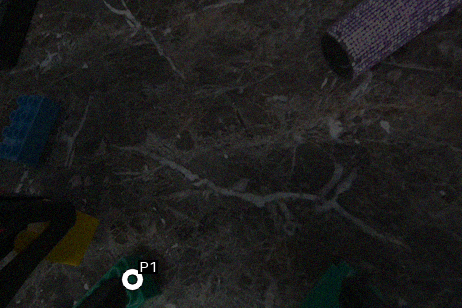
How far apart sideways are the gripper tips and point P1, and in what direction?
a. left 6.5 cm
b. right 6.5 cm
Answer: a
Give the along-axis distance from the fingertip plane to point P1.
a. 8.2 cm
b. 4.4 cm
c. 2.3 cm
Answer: b
